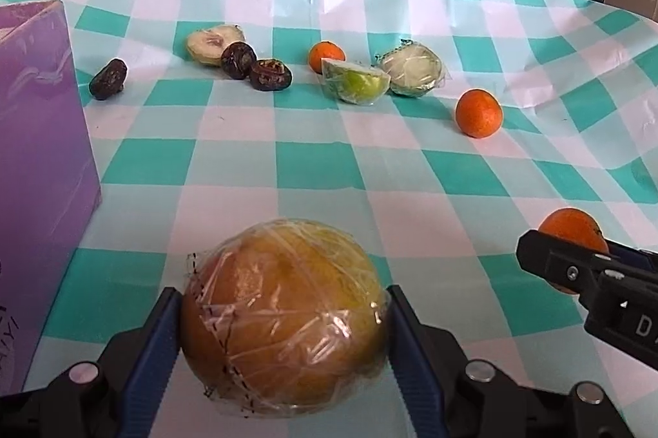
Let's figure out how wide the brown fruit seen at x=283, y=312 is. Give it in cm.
Maybe 5.5 centimetres.
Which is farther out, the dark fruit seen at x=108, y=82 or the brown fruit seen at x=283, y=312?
It's the dark fruit.
